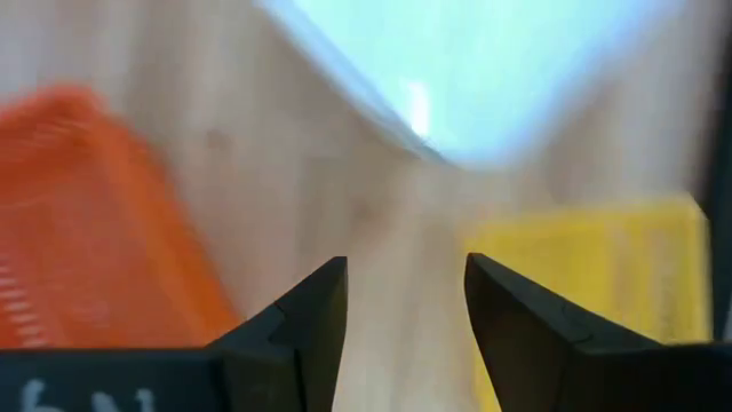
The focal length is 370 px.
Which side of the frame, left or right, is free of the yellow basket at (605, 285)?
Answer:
left
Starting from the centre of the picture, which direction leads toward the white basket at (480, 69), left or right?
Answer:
right
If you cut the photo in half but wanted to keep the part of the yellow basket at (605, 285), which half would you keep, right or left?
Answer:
right
